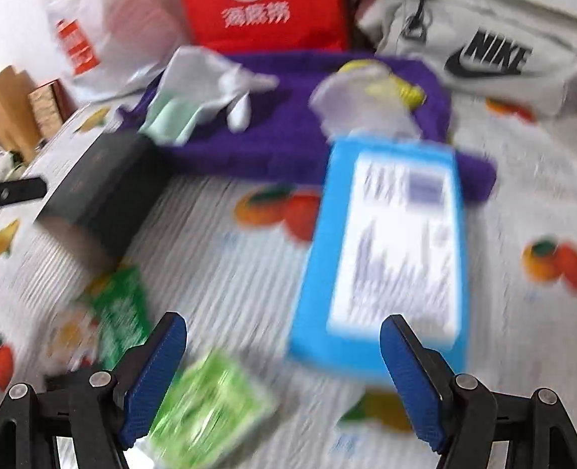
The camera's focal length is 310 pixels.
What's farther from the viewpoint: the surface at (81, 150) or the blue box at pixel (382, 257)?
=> surface at (81, 150)
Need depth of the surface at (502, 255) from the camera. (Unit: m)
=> 0.204
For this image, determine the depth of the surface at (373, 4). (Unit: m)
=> 0.319
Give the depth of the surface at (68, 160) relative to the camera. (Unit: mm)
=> 362
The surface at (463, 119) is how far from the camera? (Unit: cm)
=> 30.3
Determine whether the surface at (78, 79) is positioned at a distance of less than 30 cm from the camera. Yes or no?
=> No
